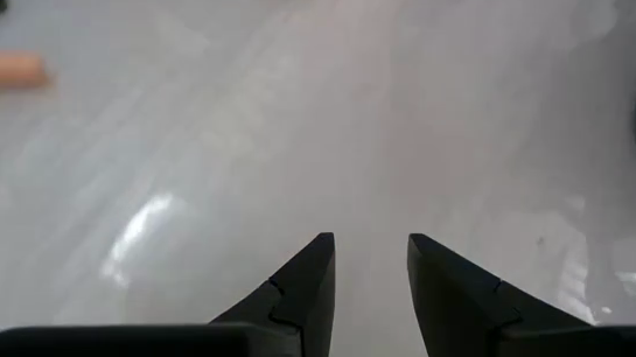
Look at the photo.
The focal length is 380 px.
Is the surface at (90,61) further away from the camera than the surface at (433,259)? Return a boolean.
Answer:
True
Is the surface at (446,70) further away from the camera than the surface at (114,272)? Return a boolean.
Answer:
True
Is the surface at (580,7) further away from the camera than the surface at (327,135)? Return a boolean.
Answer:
True
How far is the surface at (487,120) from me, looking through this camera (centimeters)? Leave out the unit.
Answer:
31.8
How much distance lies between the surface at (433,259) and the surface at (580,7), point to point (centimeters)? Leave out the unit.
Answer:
45.8
